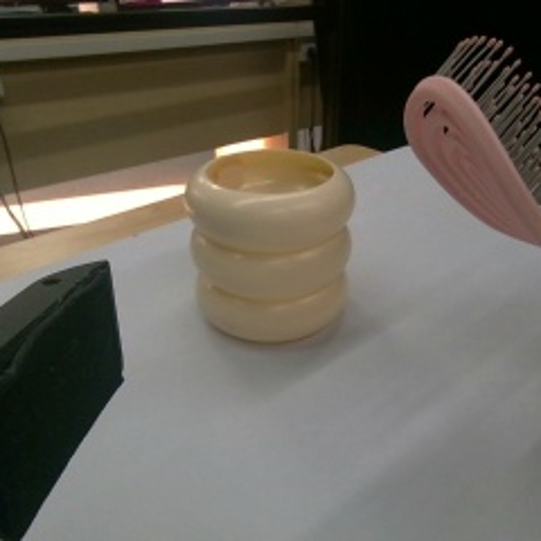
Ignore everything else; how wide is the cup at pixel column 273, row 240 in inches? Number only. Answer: 4
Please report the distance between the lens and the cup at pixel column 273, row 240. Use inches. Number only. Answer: 11
